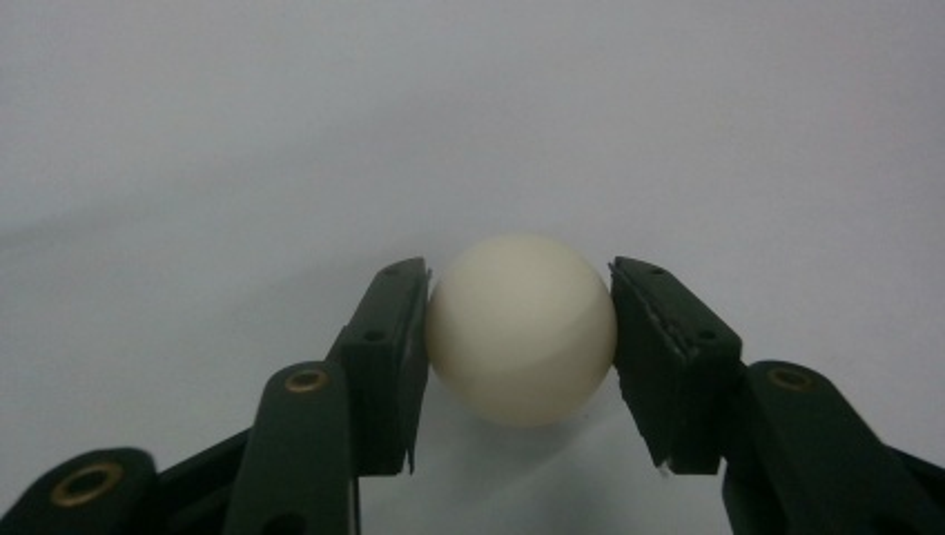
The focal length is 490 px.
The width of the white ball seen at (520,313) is 36 mm.
